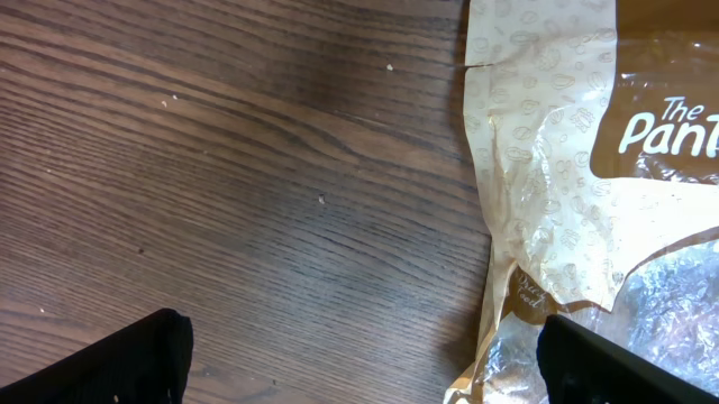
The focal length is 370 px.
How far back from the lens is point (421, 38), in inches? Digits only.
5.3
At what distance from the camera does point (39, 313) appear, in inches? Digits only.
8.7
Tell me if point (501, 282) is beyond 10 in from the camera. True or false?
false
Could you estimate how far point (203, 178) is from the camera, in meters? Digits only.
0.171
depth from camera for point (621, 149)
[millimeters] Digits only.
115
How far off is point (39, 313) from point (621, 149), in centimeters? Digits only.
31.1
